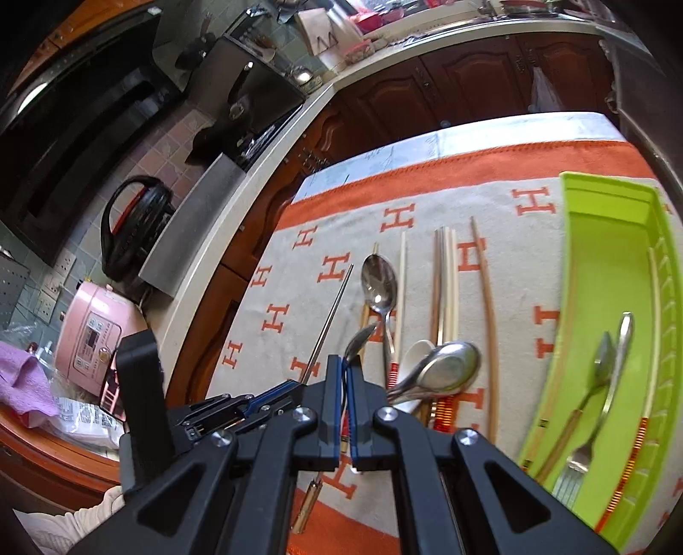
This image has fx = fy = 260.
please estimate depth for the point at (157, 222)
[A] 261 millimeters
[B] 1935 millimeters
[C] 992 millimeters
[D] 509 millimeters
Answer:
[D] 509 millimeters
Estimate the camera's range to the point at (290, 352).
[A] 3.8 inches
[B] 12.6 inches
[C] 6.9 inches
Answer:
[B] 12.6 inches
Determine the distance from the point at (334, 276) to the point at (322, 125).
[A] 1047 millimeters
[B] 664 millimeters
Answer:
[B] 664 millimeters
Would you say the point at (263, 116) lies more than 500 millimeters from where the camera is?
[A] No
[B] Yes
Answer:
[B] Yes
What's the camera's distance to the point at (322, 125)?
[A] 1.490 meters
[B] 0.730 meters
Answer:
[B] 0.730 meters
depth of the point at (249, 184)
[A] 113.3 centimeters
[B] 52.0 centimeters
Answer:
[B] 52.0 centimeters
